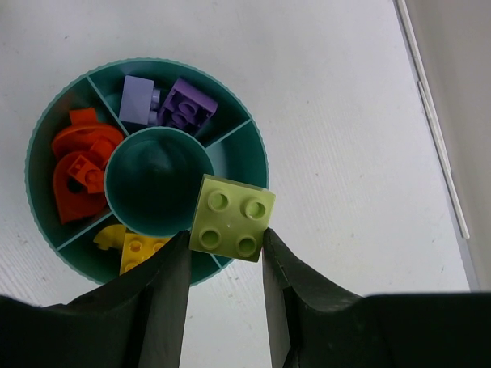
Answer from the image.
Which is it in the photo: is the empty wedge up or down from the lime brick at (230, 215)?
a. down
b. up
b
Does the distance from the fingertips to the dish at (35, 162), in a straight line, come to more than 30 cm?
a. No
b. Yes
a
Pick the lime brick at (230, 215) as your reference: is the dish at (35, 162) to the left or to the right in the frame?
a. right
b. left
b
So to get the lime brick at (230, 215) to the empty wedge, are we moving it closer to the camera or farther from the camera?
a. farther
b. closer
a
